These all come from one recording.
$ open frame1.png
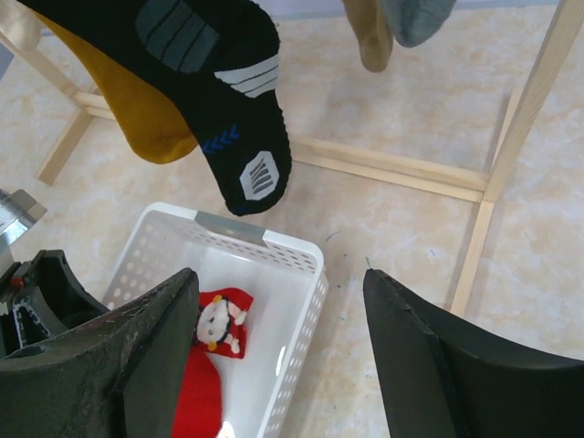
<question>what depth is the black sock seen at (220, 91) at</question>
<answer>Roughly 30.6 centimeters from the viewpoint.</answer>
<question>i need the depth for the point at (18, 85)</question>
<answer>Roughly 71.9 centimeters.</answer>
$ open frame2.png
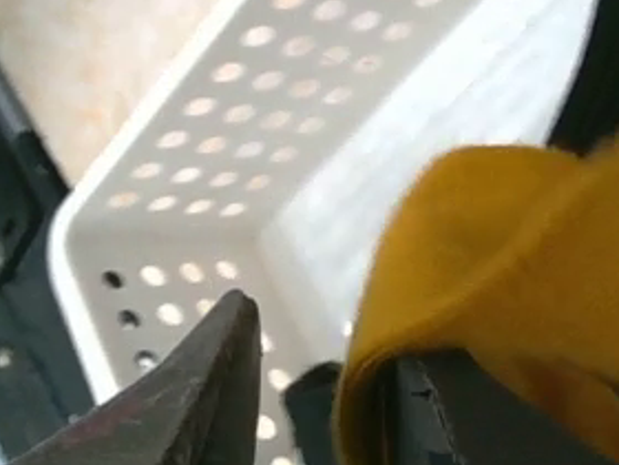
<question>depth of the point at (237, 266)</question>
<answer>34.2 centimeters, roughly.</answer>
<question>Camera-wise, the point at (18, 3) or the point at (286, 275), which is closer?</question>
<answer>Pretty sure it's the point at (286, 275).</answer>
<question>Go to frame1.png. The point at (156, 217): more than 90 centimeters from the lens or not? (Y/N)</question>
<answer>N.</answer>
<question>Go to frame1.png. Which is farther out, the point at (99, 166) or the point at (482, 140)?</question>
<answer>Probably the point at (99, 166).</answer>
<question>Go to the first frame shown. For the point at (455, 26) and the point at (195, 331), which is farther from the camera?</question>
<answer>Probably the point at (455, 26).</answer>
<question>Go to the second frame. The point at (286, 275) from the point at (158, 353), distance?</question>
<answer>Just about 6.3 centimeters.</answer>
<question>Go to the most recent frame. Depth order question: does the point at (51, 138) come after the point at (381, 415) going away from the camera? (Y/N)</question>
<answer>Y.</answer>
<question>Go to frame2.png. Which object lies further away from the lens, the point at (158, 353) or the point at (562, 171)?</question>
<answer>I think the point at (158, 353).</answer>
